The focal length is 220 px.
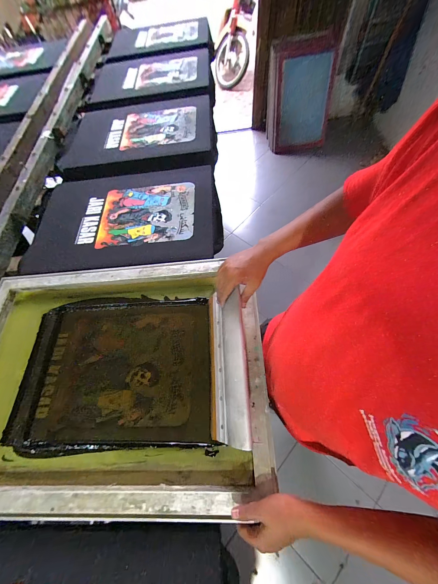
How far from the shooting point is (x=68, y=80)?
1108 millimetres

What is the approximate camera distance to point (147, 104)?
1.139 m

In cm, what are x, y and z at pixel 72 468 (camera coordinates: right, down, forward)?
(-29.6, 35.7, 44.4)

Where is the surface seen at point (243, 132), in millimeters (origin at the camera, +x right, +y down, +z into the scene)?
(248, -1604, 2202)

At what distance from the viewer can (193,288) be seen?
0.588 metres

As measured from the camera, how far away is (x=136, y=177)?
855mm

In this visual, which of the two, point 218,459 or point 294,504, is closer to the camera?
point 294,504

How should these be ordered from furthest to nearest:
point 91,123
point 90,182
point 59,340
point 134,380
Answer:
point 91,123 > point 90,182 > point 59,340 > point 134,380

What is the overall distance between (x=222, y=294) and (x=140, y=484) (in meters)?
0.400

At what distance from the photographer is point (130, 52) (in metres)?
1.407

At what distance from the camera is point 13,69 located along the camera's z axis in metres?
1.341

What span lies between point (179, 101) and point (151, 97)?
146mm

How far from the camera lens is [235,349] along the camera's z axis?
1.428 ft

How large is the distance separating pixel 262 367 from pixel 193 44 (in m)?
1.637

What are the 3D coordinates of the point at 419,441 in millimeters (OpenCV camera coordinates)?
(163, 122, 179)

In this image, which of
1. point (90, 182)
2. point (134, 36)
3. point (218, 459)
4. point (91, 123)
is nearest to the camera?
point (218, 459)

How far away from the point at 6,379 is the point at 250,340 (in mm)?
598

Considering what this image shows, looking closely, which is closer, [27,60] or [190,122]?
[190,122]

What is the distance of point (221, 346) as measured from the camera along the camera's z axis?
0.457 meters

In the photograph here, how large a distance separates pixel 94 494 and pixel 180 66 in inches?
66.54

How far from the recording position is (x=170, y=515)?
38.1cm

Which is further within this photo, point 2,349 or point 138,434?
point 2,349

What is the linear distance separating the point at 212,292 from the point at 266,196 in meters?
1.855
